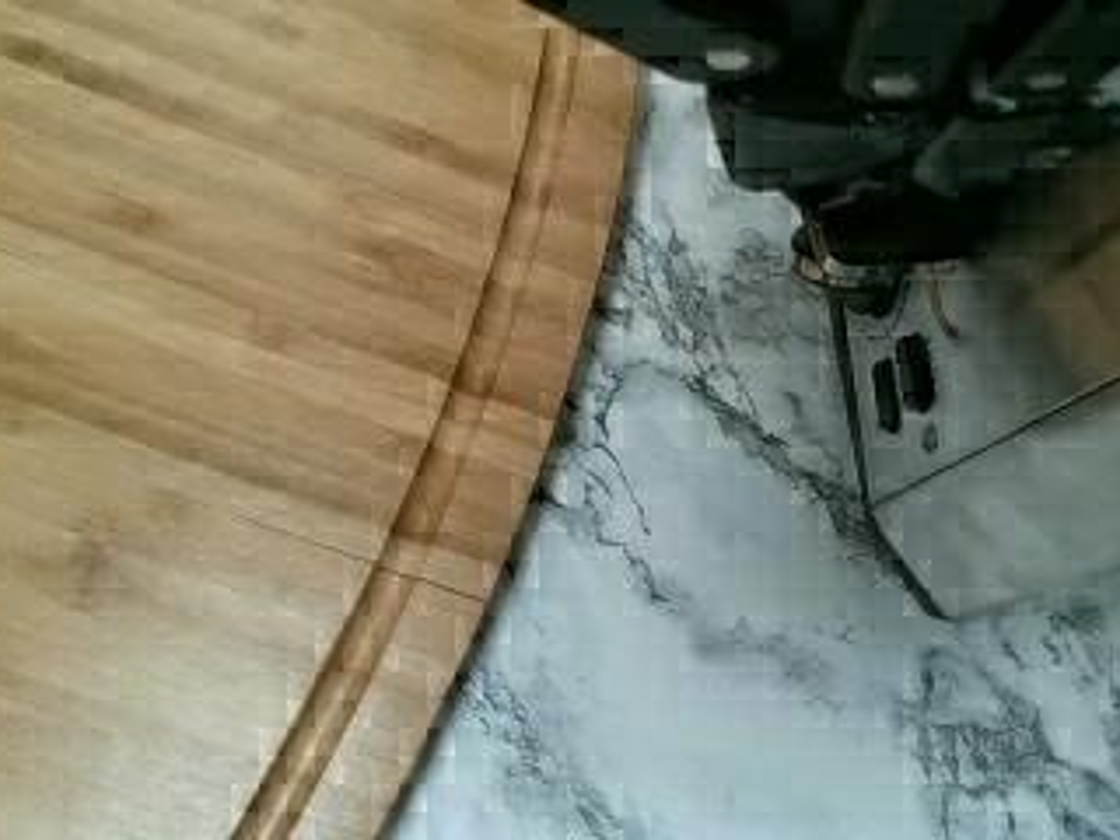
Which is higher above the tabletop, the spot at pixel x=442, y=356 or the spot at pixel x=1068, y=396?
spot at pixel x=1068, y=396
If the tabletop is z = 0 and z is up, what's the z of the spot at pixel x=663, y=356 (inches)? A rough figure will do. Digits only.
0
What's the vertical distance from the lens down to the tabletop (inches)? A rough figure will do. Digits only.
10
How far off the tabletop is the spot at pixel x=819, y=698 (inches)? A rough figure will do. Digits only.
0
